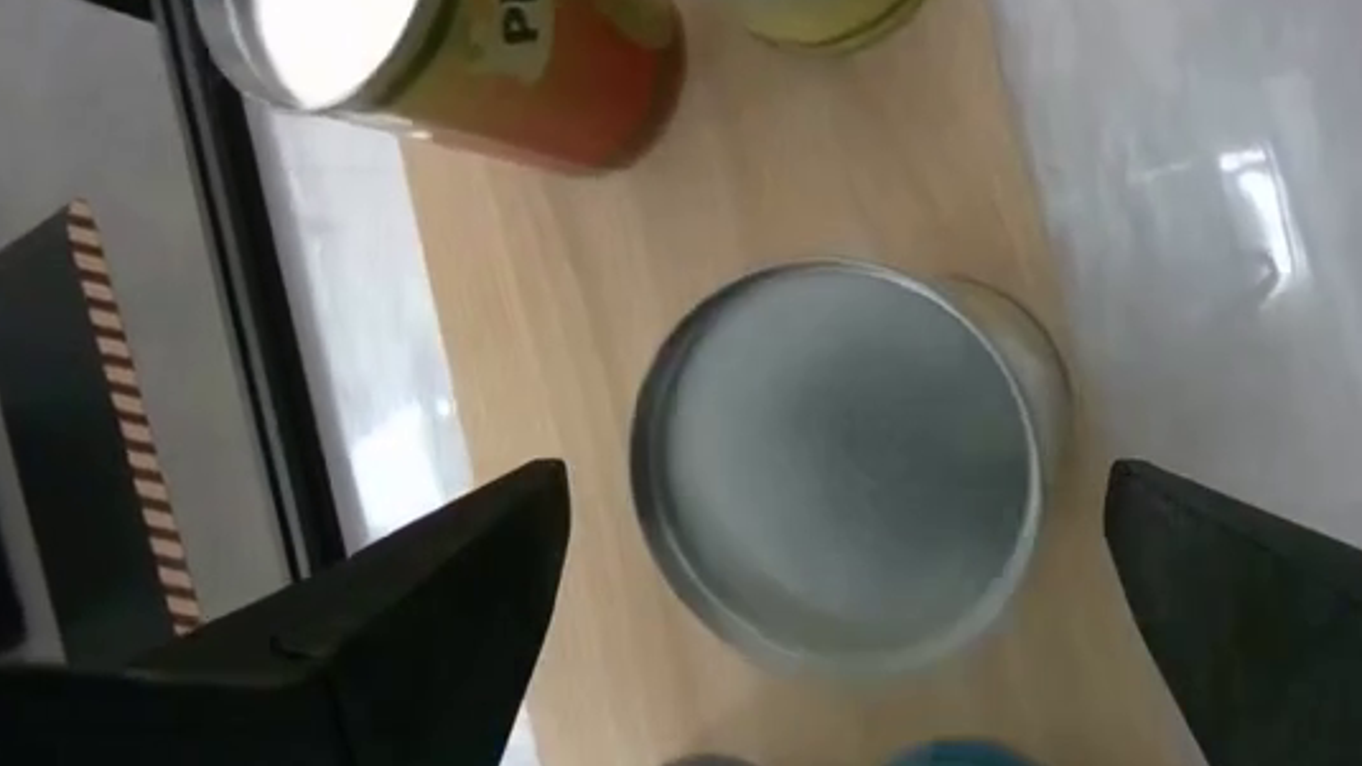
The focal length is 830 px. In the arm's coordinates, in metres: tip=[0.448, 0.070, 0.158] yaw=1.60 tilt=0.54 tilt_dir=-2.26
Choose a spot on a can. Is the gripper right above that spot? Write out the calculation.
Can: pixel (841, 459)
Spot straight below the gripper: (887, 473)
Offset right in the image ≈ -0.007 m
Offset up in the image ≈ 0.002 m
Image right, in the arm's axes = (cos(yaw), sin(yaw)) = (cos(1.60), sin(1.60)) = (-0.029, 1.000)
Image up, in the arm's axes = (-sin(yaw), cos(yaw)) = (-1.000, -0.029)
Move = offset right × image right + offset up × image up = -0.007 × (-0.029, 1.000) + 0.002 × (-1.000, -0.029) = (-0.002, -0.007) m
Target = tip + move = (0.448, 0.070) + (-0.002, -0.007) = (0.446, 0.063) m
Length of the move = √((-0.002)² + (-0.007)²) = 0.007 m
Lined up (within 0.02 m)? 0.007 < 0.02, so yes
